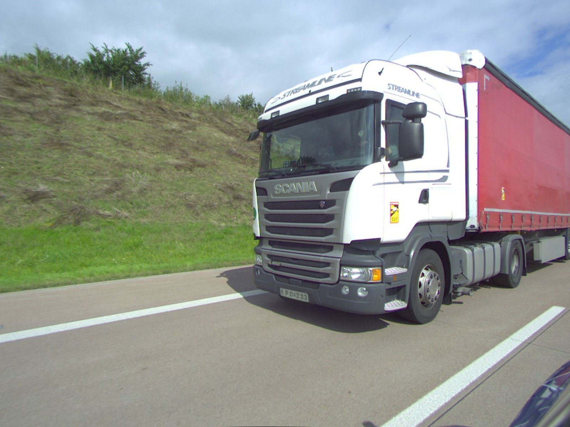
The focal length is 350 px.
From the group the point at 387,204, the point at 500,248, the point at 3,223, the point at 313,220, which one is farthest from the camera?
the point at 3,223

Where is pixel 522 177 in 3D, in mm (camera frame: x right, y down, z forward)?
(4848, -705, 7475)

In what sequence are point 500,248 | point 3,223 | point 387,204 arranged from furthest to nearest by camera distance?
1. point 3,223
2. point 500,248
3. point 387,204

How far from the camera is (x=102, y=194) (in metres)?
13.4

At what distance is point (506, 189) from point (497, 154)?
0.74 m

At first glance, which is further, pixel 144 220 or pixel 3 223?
pixel 144 220

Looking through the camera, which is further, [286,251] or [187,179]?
[187,179]

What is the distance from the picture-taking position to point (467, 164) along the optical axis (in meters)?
5.72

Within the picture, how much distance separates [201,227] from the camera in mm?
14398

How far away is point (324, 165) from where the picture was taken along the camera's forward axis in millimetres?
4993

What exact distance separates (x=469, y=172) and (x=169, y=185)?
1311 centimetres

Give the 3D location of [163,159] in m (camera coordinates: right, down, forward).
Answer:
(-6.23, -2.64, 17.80)

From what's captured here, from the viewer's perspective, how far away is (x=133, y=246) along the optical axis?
11.6 metres

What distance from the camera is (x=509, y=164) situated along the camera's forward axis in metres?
6.94

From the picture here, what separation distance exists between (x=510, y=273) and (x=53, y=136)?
56.6 ft

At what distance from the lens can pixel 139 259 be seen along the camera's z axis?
10.5 m

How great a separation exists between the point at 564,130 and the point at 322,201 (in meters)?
9.20

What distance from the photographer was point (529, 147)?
7.88 m

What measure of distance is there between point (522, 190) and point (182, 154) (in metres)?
15.9

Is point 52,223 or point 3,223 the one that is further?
point 52,223

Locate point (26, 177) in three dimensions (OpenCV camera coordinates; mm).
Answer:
(-9298, -1242, 12280)

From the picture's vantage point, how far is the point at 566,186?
10.3m

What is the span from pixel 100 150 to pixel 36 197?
192 inches
